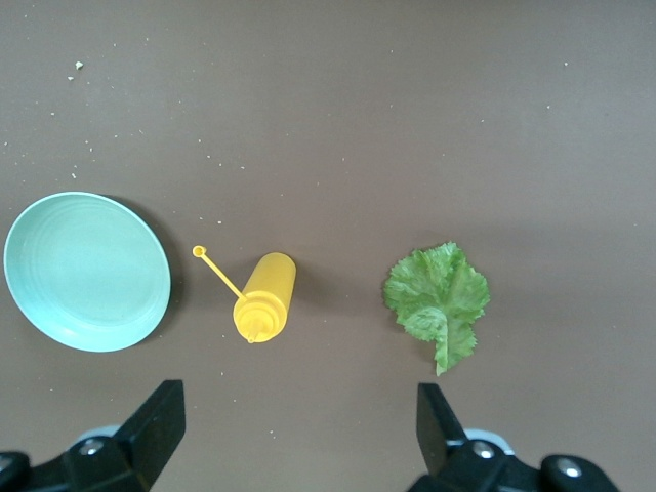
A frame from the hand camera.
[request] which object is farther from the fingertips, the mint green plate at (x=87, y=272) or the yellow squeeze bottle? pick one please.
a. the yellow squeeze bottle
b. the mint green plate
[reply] b
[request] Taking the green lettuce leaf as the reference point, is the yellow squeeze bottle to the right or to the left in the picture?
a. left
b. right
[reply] a
